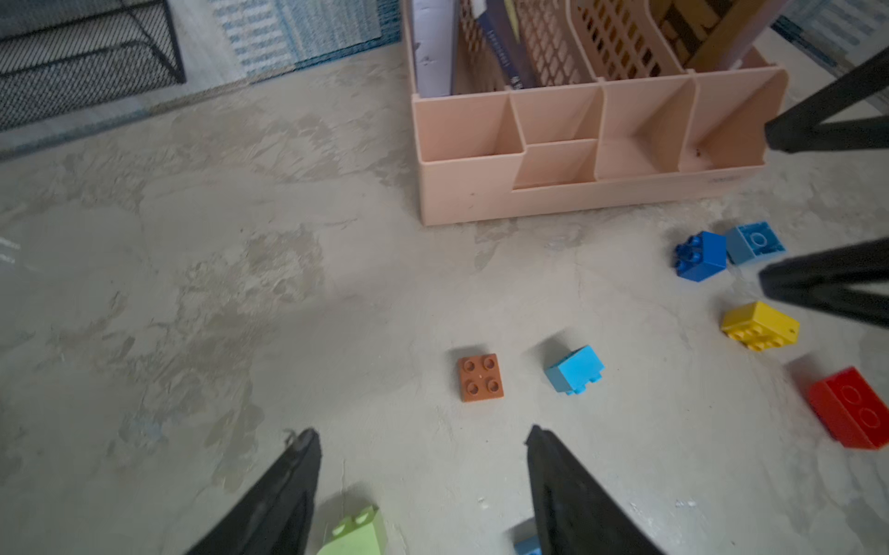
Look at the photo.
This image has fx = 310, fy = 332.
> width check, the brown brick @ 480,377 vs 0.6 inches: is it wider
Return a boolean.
true
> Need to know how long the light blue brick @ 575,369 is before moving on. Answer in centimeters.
about 4.0 centimeters
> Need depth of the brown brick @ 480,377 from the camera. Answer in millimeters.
about 242 millimeters
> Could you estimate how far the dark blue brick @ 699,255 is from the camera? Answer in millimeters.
about 271 millimeters
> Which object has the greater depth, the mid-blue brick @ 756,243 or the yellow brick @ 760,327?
the mid-blue brick
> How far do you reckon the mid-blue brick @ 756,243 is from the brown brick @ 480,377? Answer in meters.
about 0.284 meters
